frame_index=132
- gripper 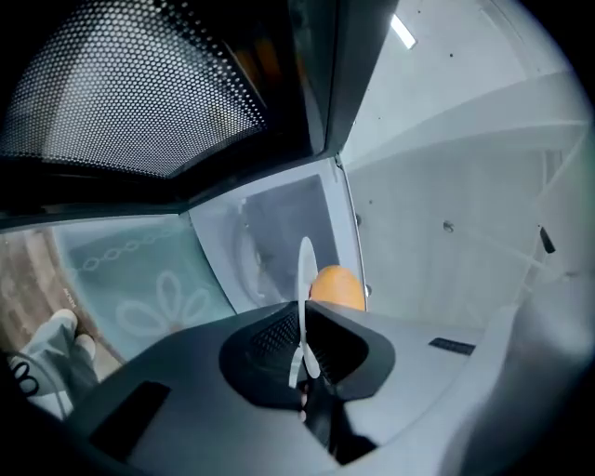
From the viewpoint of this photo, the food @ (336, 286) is 126 mm away.
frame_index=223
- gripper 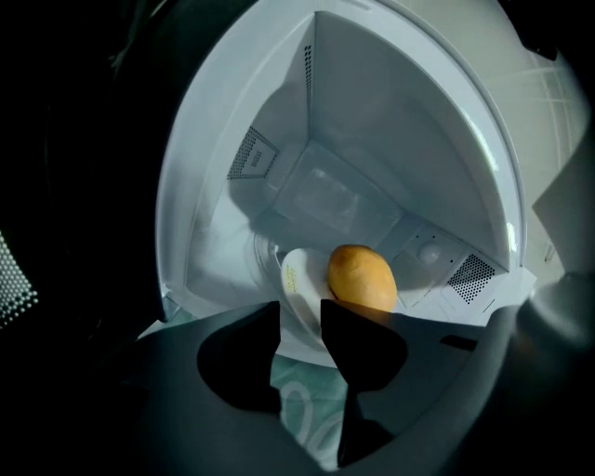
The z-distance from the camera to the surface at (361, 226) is 315 mm.
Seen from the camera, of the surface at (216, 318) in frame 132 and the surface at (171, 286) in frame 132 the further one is the surface at (216, 318) in frame 132.
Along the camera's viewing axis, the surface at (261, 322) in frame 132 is 68 mm out.
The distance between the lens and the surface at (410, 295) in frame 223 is 188 mm.
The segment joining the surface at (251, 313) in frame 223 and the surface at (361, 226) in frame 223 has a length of 306 mm.
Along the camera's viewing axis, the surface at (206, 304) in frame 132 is 163 mm out.
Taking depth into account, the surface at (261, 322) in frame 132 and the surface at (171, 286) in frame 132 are 136 mm apart.
